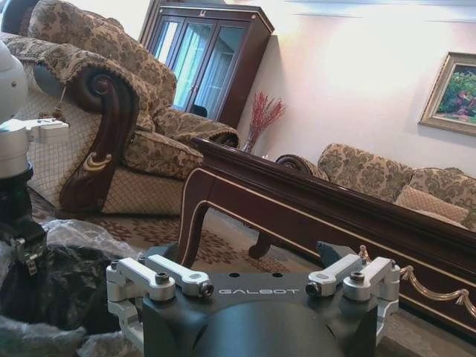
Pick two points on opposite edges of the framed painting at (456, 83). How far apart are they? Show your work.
Real size ≈ 67.0 cm
Opposite edges: (447, 129), (463, 53)
Size in the image = sqrt((463 - 447)^2 + (129 - 53)^2) = 78 px
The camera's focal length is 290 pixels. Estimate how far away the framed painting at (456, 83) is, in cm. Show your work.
Depth = focal length * real size / size in the image = 290 * 67.0 / 78 = 249.1 cm
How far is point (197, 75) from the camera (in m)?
3.399
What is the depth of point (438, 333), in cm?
151.7
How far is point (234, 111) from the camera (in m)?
3.367
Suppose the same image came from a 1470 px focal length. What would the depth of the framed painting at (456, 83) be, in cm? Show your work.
Depth = focal length * real size / size in the image = 1470 * 67.0 / 78 = 1262.7 cm
